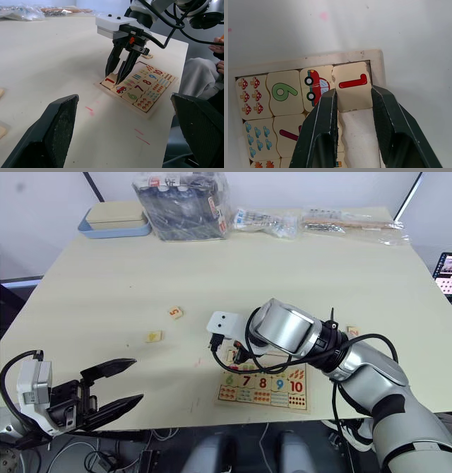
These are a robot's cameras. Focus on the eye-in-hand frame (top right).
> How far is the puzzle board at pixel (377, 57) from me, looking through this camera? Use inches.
Close to 4.2 in.
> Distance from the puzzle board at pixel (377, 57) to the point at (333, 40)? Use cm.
About 3.8 cm, straight-line.
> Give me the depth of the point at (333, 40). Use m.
Its depth is about 0.110 m.
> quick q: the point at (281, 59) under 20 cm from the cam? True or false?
True.
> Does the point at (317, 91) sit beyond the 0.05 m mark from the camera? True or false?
True.
